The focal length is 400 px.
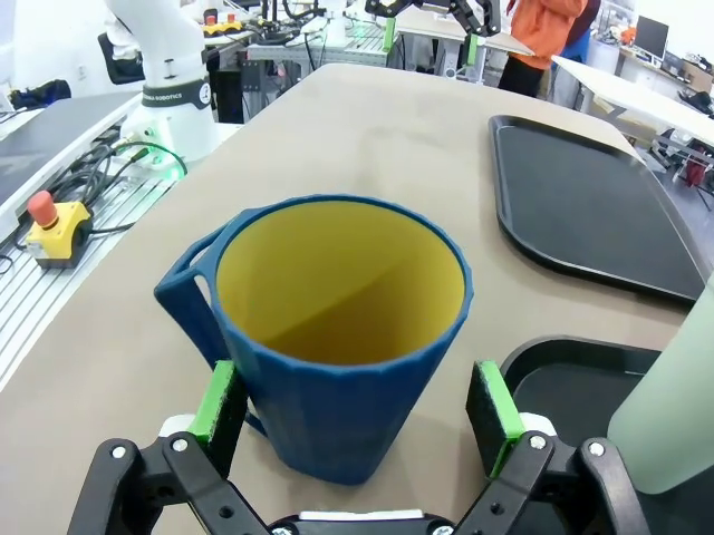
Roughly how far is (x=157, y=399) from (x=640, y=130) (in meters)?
3.240

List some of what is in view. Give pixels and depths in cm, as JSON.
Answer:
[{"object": "matt blue plastic mug", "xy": [335, 378], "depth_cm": 9.4}]

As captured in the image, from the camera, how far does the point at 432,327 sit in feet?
0.457

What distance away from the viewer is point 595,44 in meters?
3.081

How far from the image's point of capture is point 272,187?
0.368m

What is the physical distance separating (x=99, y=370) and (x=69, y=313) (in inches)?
2.53

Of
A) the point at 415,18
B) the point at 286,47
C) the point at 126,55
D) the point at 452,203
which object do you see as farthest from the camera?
the point at 126,55

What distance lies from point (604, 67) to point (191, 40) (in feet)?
13.858

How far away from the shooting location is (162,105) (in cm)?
57.2

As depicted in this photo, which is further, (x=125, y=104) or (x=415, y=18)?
(x=415, y=18)

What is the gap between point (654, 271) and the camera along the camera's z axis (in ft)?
1.049

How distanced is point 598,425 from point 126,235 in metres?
0.380

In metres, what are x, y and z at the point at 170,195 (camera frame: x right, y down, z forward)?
(-0.179, -0.078, 0.352)

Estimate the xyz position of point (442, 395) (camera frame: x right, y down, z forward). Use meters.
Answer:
(0.049, 0.068, 0.222)

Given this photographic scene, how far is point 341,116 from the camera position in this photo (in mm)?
508

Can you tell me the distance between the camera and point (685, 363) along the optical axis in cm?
13.6

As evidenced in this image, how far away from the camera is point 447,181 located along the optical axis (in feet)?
1.318

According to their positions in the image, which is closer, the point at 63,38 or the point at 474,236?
the point at 474,236
